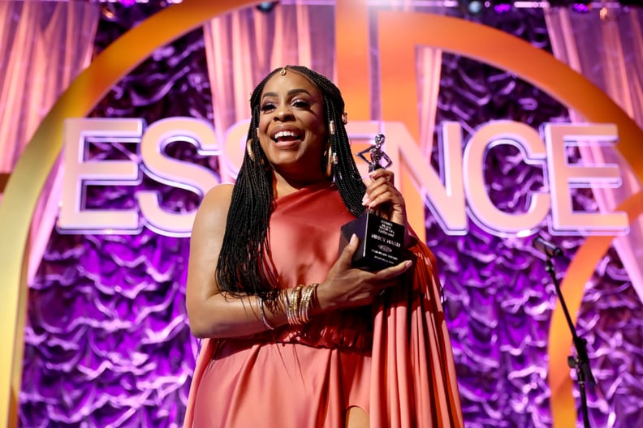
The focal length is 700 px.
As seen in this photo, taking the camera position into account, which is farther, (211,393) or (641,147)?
(641,147)

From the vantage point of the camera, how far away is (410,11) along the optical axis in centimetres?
437

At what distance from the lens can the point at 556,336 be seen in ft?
13.0

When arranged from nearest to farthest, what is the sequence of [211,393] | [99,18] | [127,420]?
[211,393], [127,420], [99,18]

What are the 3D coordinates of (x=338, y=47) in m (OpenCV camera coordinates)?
(0.10, -0.99, 4.17)

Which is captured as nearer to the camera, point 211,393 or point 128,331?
point 211,393

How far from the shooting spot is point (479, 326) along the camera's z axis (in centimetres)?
401

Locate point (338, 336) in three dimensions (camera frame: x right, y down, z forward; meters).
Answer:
(0.03, 0.25, 1.44)

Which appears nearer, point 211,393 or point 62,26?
point 211,393

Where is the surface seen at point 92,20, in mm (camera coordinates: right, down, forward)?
(-1441, -1216, 4410)

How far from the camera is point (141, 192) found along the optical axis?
12.9 ft

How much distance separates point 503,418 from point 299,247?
2844 mm

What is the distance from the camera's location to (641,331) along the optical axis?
4.15 meters

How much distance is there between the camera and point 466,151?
13.3 ft

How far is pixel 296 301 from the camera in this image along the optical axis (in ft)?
4.53

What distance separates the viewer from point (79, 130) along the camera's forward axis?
12.8 ft

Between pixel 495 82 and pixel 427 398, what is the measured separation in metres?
3.51

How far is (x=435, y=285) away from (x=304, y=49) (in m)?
3.07

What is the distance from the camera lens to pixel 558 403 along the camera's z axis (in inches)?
153

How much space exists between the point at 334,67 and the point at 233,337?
3037 mm

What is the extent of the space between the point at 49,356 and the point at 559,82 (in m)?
3.36

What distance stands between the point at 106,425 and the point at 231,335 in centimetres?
269

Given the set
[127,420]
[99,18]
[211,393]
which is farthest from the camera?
[99,18]
